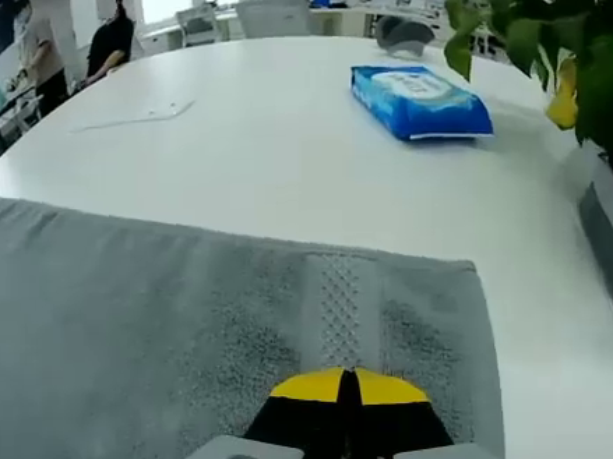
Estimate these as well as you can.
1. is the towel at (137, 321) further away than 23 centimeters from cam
No.
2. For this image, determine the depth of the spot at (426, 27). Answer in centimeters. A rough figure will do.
47 centimeters.
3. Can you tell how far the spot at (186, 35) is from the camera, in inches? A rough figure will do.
88 inches.
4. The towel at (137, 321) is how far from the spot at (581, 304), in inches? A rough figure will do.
10 inches.
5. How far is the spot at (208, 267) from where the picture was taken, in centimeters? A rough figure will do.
16 centimeters.
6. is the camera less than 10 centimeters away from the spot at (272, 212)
No.
